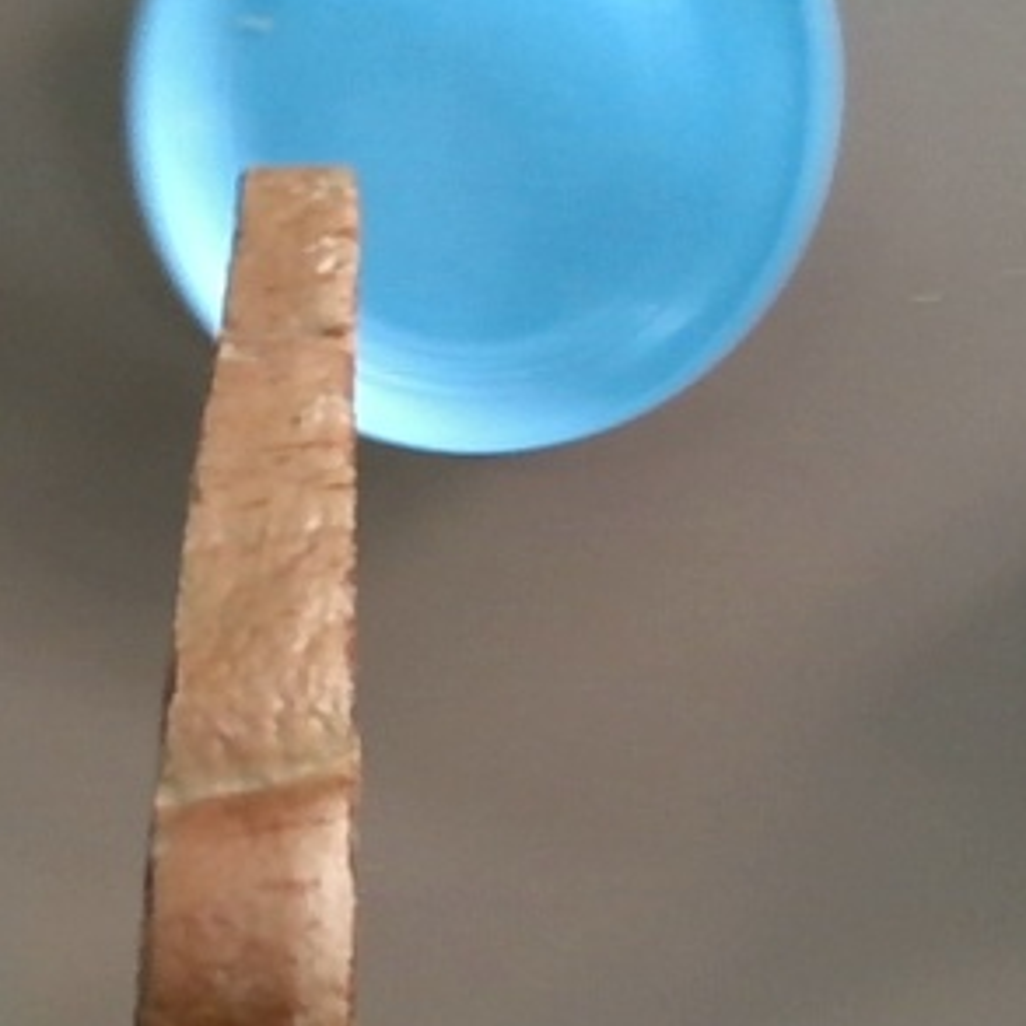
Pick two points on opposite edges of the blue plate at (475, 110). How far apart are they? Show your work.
True span ~ 19.9 cm
Edges: (131, 110), (838, 110)
Span in pixels = 838 - 131 = 707 px
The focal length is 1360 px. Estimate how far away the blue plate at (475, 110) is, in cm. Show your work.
Depth = focal length * true span / span in pixels = 1360 * 19.9 / 707 = 38.3 cm
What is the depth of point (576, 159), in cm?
40.7
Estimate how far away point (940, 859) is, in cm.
54.6
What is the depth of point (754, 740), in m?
0.52
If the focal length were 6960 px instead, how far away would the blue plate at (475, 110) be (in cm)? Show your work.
Depth = focal length * true span / span in pixels = 6960 * 19.9 / 707 = 195.9 cm
